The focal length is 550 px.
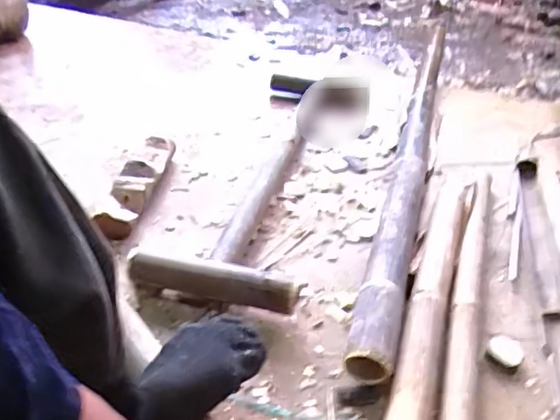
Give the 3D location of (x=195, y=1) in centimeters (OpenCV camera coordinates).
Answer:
(-39.5, -96.9, 253.4)

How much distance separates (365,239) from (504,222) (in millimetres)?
283

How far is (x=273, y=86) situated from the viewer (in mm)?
1452

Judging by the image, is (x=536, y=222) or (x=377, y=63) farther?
(x=377, y=63)

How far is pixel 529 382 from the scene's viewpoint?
742 millimetres

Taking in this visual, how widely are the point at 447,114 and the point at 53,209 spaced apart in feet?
4.173

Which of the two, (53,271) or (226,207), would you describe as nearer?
(53,271)

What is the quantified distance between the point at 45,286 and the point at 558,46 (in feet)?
8.204

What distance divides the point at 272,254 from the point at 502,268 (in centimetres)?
39.2

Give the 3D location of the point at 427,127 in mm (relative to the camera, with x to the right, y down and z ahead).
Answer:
(333, -186, 1230)

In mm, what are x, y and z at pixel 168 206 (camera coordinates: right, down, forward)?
(-205, -6, 1006)

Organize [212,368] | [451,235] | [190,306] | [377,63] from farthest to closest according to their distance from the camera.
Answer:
[377,63] → [451,235] → [190,306] → [212,368]

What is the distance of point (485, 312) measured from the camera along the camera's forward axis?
0.822 meters

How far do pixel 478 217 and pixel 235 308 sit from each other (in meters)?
0.508

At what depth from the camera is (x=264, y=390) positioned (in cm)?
71.1

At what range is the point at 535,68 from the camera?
2.150m

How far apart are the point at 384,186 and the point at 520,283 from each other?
336mm

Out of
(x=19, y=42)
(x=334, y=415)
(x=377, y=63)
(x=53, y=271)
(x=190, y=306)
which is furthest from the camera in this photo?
(x=377, y=63)

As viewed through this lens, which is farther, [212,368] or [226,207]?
[226,207]

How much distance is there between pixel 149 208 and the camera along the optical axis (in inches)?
37.95

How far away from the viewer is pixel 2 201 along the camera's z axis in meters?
0.352

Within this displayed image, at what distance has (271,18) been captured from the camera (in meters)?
2.515

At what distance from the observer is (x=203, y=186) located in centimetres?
107.7
